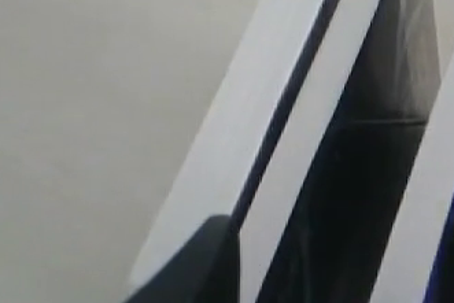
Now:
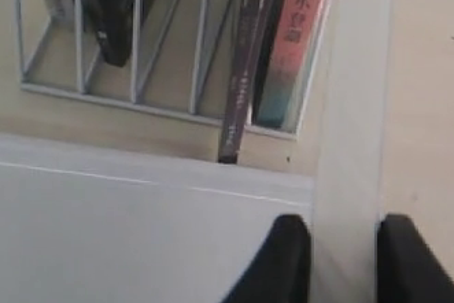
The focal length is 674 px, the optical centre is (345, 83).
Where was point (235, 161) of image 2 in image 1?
out of view
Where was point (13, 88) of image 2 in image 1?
out of view
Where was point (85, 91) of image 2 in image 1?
out of view
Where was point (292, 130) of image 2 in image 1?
out of view
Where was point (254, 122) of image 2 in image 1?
out of view
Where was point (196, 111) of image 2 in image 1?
out of view
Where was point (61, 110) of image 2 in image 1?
out of view
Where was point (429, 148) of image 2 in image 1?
out of view
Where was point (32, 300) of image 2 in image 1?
out of view
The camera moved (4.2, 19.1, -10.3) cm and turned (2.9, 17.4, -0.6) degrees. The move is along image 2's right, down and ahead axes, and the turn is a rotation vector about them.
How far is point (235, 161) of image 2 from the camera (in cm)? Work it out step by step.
Same point in image 1: out of view, so can't triangulate
Estimated depth ≈ 37.9 cm
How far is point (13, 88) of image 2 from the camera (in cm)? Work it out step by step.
Same point in image 1: out of view, so can't triangulate
Estimated depth ≈ 39.3 cm
